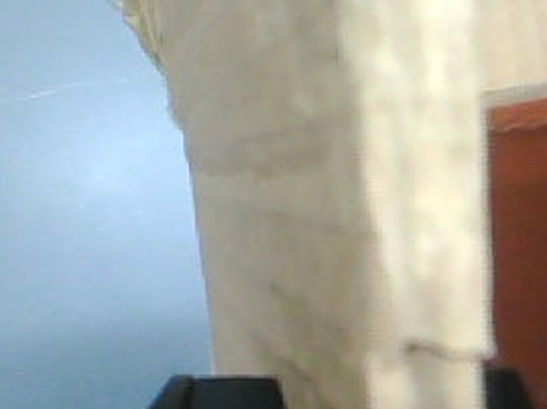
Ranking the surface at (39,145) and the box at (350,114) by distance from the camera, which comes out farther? Of the surface at (39,145) and the box at (350,114), the more remote from the camera is the surface at (39,145).
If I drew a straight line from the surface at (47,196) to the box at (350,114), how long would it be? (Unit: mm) As the crow flies, the surface at (47,196) to the box at (350,114) is 1032mm.
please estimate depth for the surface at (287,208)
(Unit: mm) The z-distance from the camera to the surface at (287,208) is 117mm.
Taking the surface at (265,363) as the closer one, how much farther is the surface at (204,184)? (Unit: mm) The distance from the camera to the surface at (204,184) exceeds that to the surface at (265,363) by 62mm.
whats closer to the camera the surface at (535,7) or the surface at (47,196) Checking the surface at (535,7) against the surface at (47,196), the one with less depth is the surface at (535,7).
